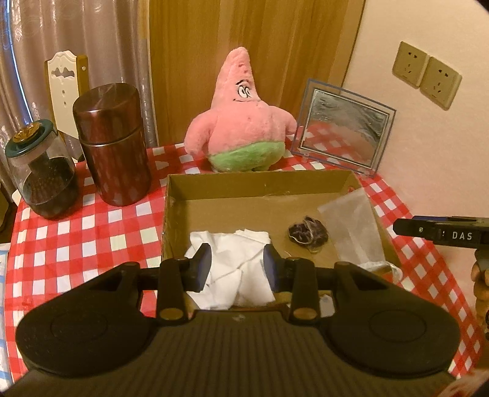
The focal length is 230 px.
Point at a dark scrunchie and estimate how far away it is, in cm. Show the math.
Pixel: (309, 235)
Endpoints: (302, 246), (316, 219)
Size in the image = sqrt((316 - 302)^2 + (246 - 219)^2) = 30 px
Actual size: about 4.8 cm
Depth = focal length * actual size / size in the image = 230 * 4.8 / 30 = 36.8 cm
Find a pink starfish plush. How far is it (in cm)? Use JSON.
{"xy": [241, 128], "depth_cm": 37.2}
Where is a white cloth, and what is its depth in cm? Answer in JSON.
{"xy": [235, 269], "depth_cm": 27.5}
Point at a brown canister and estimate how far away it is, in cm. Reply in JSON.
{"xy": [113, 150], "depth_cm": 29.8}
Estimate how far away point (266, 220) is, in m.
0.38
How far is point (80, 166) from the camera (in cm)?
43.0
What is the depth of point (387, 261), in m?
0.28
